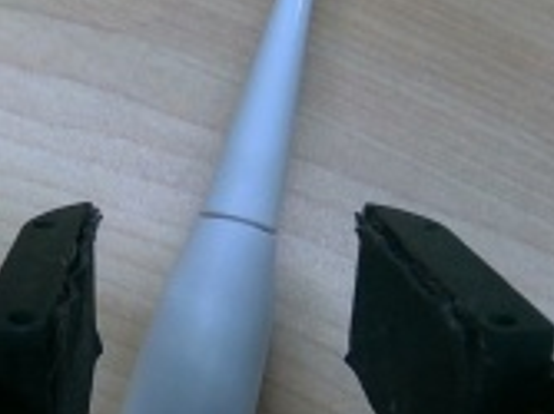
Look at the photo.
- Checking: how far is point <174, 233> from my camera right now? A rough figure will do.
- Looks like 152mm.
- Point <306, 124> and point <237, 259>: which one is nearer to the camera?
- Closer: point <237, 259>
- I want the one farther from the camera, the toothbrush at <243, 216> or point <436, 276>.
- The toothbrush at <243, 216> is more distant.
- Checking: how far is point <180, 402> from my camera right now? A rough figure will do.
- I'd say 127mm.
